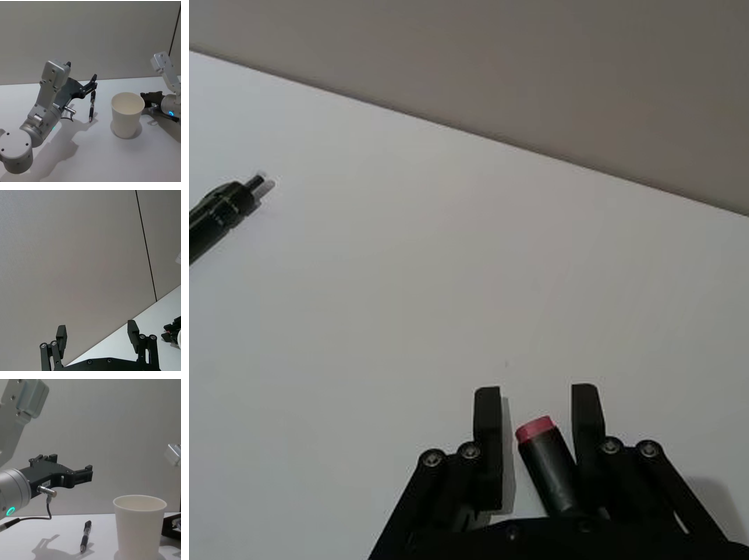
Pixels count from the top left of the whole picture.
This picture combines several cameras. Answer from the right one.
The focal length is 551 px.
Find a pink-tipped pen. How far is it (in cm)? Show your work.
Pixel: (545, 463)
Edge pixels: (532, 479), (573, 461)
Span in the image = √((573 − 532)² + (479 − 461)²) = 45 px
Actual span ≈ 1.3 cm
Depth = focal length × actual span ÷ span in the image = 551 × 1.3 ÷ 45 = 15.9 cm
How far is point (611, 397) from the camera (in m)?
0.200
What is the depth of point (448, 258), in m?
0.234
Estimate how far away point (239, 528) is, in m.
0.164
